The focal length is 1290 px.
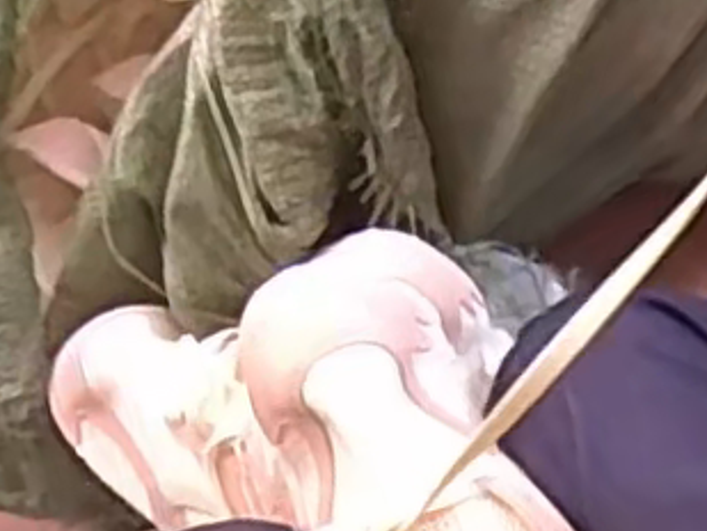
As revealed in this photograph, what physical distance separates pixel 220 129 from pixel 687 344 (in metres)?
0.240

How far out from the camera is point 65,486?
2.379 ft

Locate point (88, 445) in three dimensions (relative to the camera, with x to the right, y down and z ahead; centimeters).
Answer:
(-13.3, 9.3, 68.5)

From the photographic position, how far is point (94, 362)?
2.218 feet

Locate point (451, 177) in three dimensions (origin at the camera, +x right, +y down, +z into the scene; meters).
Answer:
(0.049, -0.043, 0.638)

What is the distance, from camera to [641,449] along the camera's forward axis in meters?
0.457

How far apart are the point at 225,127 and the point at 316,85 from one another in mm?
49

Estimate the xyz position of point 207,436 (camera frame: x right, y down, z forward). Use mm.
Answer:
(-68, 82, 628)

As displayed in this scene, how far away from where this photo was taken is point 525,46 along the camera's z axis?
0.587m

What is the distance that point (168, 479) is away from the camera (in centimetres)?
65.0

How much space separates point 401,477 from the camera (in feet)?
1.531

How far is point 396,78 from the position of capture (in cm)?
58.9

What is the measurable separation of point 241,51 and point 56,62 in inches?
9.96

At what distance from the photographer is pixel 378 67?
0.585 meters

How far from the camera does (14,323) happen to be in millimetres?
691

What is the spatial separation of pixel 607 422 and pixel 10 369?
0.346 meters
